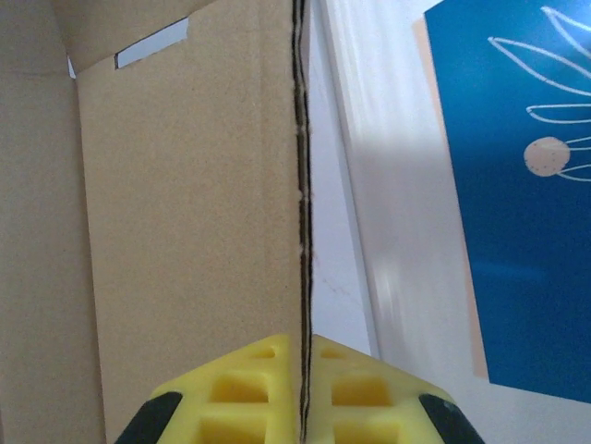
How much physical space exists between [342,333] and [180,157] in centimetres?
32.7

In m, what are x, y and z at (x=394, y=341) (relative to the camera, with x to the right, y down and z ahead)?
(0.134, 0.158, 0.479)

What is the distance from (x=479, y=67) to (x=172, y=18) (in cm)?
32.3

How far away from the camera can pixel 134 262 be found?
0.660 ft

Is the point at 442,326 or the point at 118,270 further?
the point at 442,326

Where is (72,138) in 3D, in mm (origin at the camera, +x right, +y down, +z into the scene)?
(-130, -49, 212)

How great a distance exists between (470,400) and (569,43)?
1.221 feet

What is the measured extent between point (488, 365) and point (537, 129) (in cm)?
24.8

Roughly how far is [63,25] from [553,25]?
38.2 centimetres

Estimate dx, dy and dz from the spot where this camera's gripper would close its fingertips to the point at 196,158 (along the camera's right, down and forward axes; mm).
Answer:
(-47, -63, 77)

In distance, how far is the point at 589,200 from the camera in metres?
0.311

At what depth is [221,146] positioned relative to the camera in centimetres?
16.2

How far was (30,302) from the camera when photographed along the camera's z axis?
0.208m

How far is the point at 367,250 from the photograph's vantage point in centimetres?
49.4

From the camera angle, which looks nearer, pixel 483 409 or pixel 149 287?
pixel 149 287

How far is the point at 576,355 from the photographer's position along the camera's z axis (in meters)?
0.330

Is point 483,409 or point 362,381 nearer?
point 362,381

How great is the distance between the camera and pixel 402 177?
44.5 centimetres

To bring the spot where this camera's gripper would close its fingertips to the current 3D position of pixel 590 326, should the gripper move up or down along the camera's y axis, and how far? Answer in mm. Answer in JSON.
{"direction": "down", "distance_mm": 60}

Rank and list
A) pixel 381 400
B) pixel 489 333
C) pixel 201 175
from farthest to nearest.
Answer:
pixel 489 333 → pixel 201 175 → pixel 381 400

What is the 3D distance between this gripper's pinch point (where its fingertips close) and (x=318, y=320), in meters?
0.327

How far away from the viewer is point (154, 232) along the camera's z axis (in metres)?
0.190

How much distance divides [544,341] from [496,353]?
5.1cm

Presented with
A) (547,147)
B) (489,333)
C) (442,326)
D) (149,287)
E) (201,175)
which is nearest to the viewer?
(201,175)

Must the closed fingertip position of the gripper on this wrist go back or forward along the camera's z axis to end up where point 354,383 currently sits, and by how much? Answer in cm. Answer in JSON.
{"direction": "back", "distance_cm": 2.2}

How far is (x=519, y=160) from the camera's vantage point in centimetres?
34.8

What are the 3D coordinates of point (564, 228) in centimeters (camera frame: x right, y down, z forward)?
(24.7, 0.5, 32.7)
